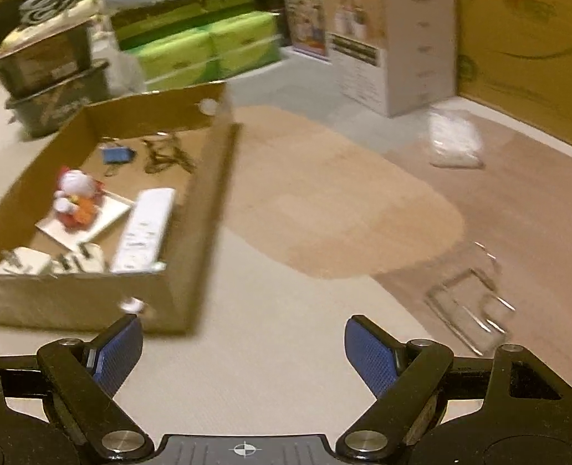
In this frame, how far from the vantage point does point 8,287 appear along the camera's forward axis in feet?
0.885

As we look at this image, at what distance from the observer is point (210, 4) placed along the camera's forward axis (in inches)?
25.62

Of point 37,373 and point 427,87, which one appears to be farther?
point 427,87

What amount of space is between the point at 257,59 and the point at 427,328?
58.2cm

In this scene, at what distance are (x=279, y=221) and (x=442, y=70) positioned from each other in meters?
0.328

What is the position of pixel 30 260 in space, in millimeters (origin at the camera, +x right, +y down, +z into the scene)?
(-229, 27, 324)

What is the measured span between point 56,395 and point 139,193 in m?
0.395

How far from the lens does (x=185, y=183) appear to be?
44.3cm

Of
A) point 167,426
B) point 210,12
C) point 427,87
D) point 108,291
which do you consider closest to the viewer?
point 167,426

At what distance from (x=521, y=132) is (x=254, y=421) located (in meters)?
0.449

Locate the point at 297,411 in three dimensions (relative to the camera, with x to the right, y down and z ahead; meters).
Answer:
(0.009, 0.110, 0.240)

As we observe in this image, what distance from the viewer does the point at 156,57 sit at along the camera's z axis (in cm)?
59.4

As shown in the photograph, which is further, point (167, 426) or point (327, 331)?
point (327, 331)

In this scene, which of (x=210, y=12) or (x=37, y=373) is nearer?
(x=37, y=373)

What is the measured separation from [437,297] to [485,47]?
1.207 ft

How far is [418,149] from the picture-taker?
44.6 cm

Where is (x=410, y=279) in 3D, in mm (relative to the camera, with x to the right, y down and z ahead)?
(97, 36, 309)

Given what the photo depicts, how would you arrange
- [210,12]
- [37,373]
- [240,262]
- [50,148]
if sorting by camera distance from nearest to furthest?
[37,373], [240,262], [50,148], [210,12]

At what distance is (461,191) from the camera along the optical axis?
0.381 m

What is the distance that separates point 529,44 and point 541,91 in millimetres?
60

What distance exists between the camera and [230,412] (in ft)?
0.797

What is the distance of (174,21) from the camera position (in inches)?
25.00

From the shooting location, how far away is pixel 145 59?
586mm
